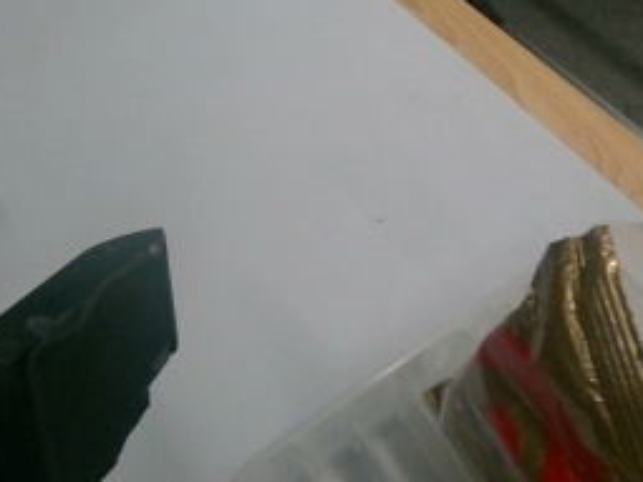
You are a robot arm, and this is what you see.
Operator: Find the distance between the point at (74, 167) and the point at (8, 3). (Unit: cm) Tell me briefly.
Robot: I'd say 18.4 centimetres.
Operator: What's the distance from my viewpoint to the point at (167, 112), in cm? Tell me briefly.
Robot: 37.4 centimetres from the camera.
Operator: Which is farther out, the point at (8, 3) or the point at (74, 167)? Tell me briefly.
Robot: The more distant is the point at (8, 3).
